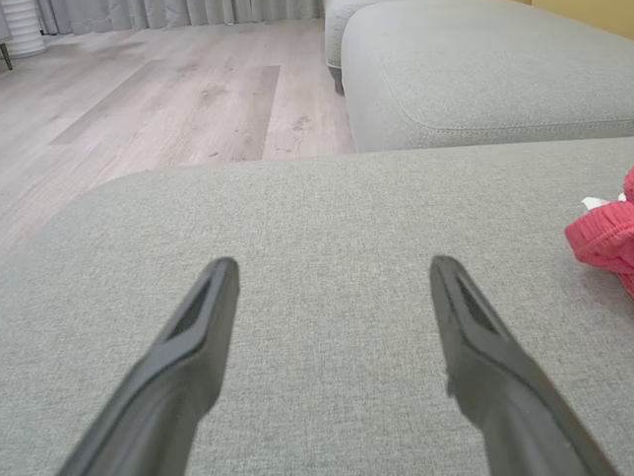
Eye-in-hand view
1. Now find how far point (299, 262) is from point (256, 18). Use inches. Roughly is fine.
141
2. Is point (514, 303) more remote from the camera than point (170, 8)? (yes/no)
No
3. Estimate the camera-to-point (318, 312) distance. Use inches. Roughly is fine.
11
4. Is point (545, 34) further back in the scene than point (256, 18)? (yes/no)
No
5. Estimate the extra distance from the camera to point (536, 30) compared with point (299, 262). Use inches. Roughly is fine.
25
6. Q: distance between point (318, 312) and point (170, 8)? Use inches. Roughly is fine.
147
